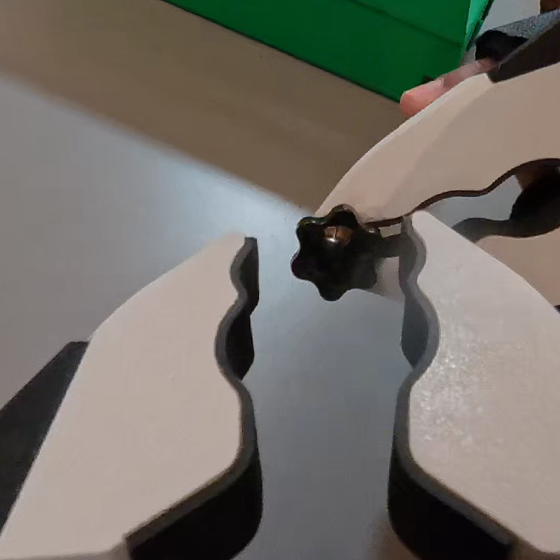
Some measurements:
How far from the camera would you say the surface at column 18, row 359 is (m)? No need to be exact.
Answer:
About 0.20 m from the camera.
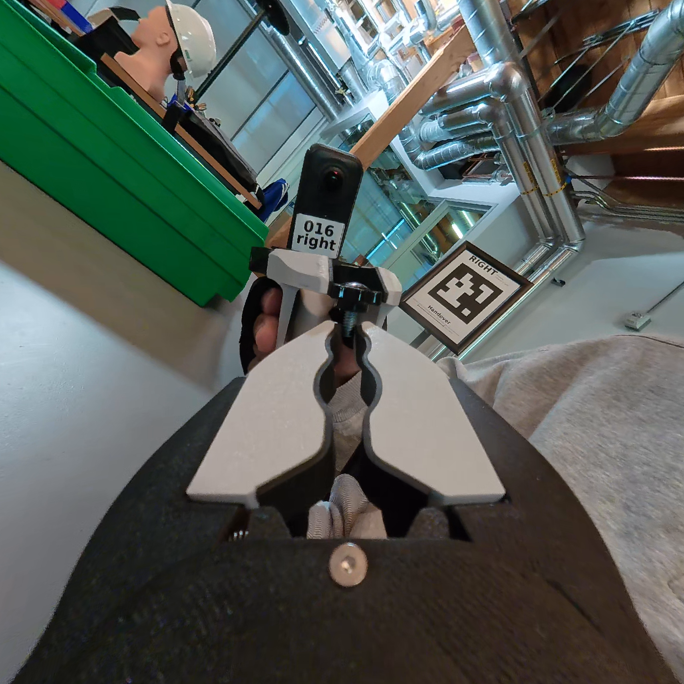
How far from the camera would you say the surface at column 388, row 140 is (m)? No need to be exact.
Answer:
About 2.71 m from the camera.
